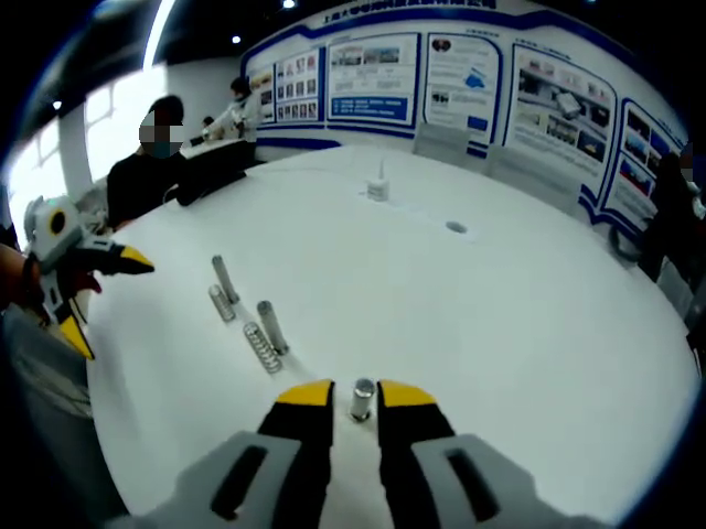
Tell me how far into the scene pixel x=325, y=100 sits, measured from the camera.
[1] 3775 mm [2] 2253 mm
2

Identify the one closer to the camera: pixel x=500, y=379 or pixel x=340, y=236.
[1] pixel x=500, y=379 [2] pixel x=340, y=236
1

Measured from the camera, is pixel x=343, y=451 farther than pixel x=452, y=110?
[1] No [2] Yes
1

Compute the depth of pixel x=511, y=106 in camera coordinates.
[1] 1166 mm [2] 1822 mm
1

does pixel x=451, y=183 sit further than 300 mm away from the lens
[1] No [2] Yes
2

how far between pixel x=511, y=106 and pixel x=500, y=379
[1] 1100 mm [2] 2051 mm
2

